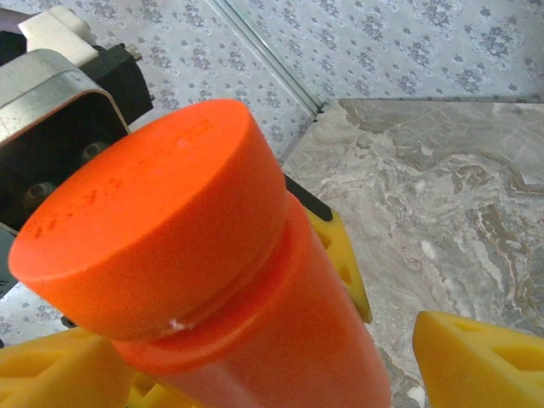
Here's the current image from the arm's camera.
Best lateral move for the gripper to line up with the round orange cap at (145, 212): left.
Relative to the round orange cap at (145, 212), the orange plastic bottle at (280, 340) is, in the camera's directions, 2 cm to the right, 2 cm down and 1 cm forward.
